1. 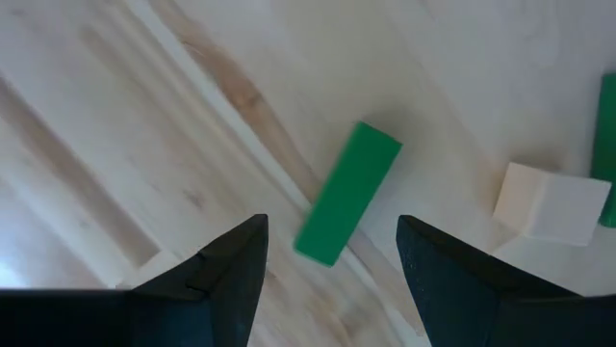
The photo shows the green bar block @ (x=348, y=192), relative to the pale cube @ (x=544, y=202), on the left.
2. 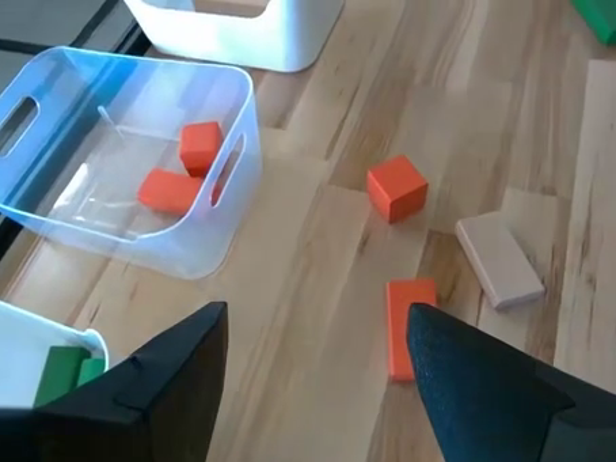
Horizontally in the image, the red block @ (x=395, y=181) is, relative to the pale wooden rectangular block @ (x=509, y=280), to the left.
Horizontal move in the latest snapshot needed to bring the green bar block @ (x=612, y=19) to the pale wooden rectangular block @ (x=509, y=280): left.
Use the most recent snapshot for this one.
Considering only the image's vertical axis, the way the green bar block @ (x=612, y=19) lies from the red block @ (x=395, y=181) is up.
